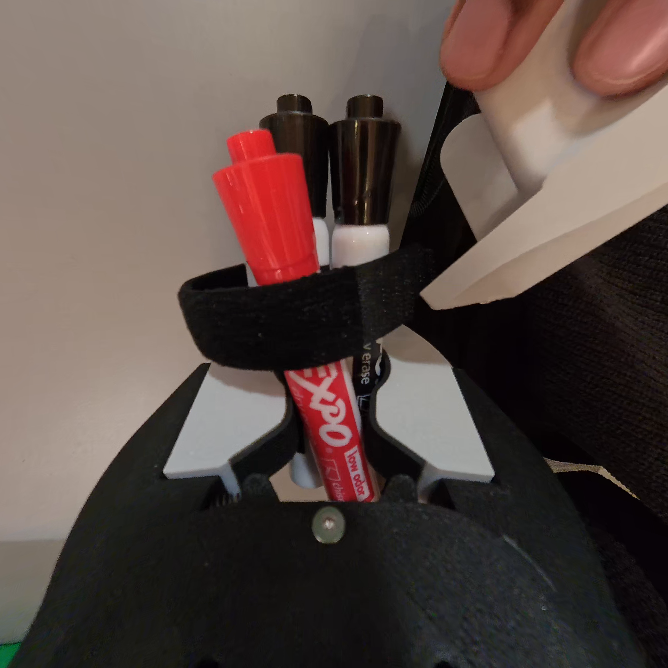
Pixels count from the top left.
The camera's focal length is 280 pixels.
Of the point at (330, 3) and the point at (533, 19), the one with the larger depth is the point at (330, 3).
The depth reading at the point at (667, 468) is 6 inches.
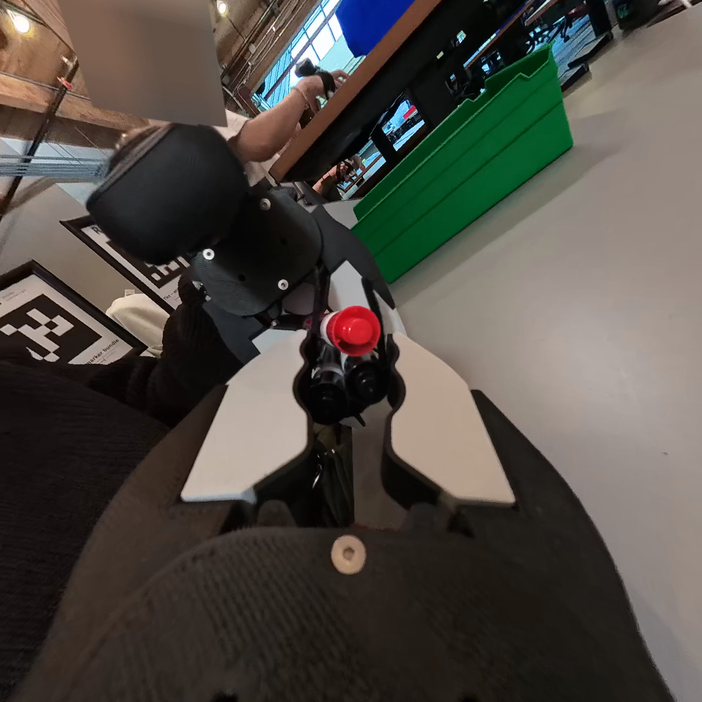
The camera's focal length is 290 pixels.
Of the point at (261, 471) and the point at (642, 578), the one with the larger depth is the point at (642, 578).
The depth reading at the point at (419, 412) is 3 inches.
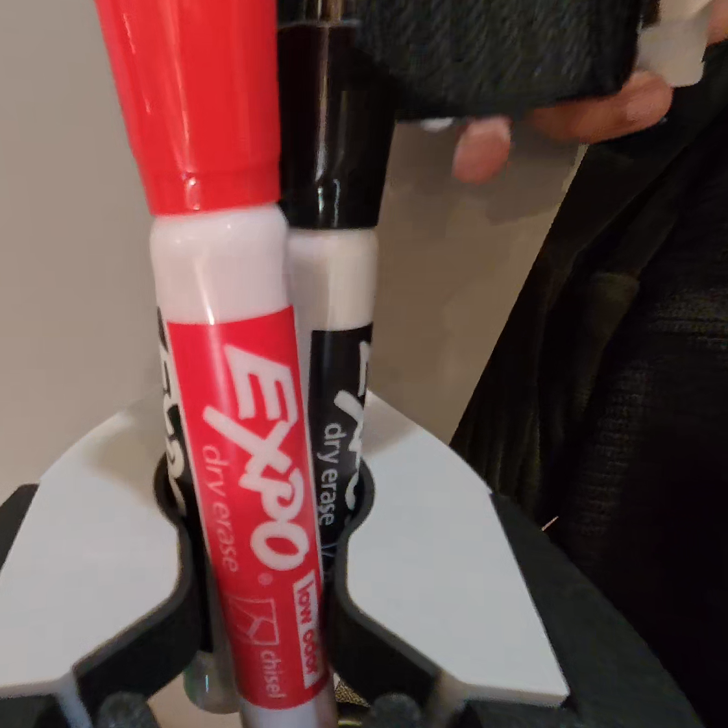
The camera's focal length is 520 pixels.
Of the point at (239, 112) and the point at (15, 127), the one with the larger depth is the point at (15, 127).
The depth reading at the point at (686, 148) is 12 inches.
